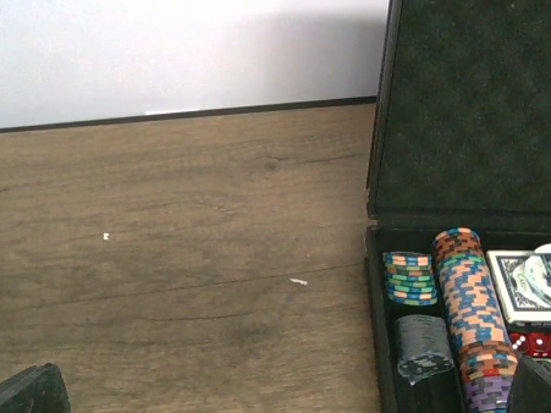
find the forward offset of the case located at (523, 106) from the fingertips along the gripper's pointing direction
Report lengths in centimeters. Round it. 30 centimetres
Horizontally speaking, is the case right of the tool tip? yes
